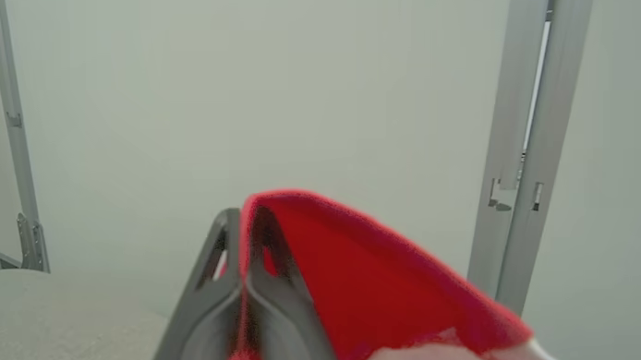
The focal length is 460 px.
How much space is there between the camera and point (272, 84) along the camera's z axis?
0.612 metres

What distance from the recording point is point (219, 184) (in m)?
0.682

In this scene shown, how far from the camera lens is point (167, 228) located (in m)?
0.741

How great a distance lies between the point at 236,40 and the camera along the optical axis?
2.017 feet

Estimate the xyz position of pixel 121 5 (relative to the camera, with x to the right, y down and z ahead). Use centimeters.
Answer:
(-31.0, -27.7, 66.8)

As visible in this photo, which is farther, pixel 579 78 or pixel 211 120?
pixel 211 120

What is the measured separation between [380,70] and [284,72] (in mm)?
123

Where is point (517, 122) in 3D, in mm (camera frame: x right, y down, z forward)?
(207, -62, 535)

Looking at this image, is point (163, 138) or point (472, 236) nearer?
point (472, 236)

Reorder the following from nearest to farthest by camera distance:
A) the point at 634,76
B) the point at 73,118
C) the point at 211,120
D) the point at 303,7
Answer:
the point at 634,76 → the point at 303,7 → the point at 211,120 → the point at 73,118

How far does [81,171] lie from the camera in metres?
0.790

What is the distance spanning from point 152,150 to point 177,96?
0.355ft

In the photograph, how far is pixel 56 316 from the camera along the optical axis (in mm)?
473

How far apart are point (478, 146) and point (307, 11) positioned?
25.7 cm

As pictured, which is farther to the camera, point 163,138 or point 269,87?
point 163,138

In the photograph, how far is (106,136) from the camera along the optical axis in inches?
29.34

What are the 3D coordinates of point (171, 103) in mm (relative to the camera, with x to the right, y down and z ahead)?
(-231, -120, 679)

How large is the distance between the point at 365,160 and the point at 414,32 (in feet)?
0.519

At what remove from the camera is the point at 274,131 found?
628mm

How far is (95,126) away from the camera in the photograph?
0.750 meters

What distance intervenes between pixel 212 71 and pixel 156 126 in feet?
0.469

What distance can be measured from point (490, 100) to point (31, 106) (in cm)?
79.0

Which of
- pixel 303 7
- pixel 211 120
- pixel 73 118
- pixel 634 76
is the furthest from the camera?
pixel 73 118
